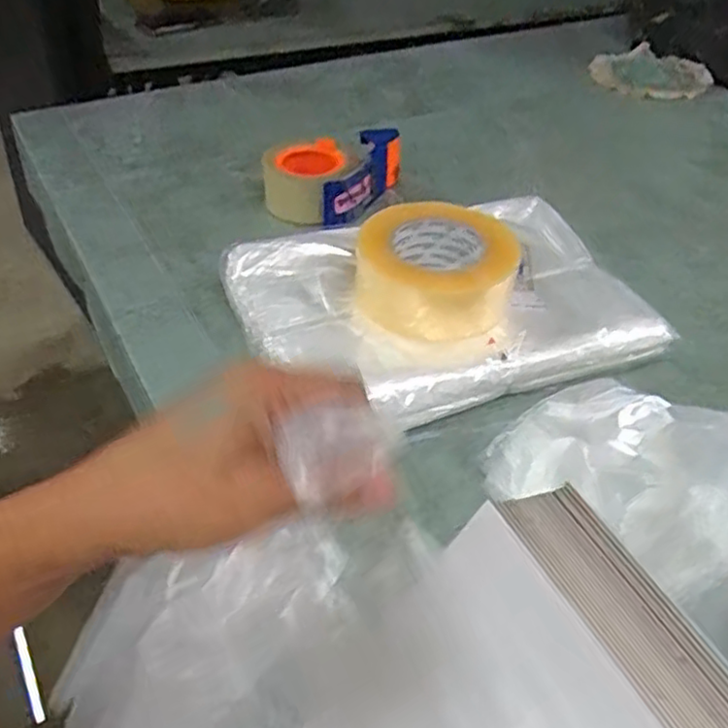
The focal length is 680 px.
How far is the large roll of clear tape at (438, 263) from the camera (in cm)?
57.2
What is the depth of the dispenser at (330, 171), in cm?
75.5
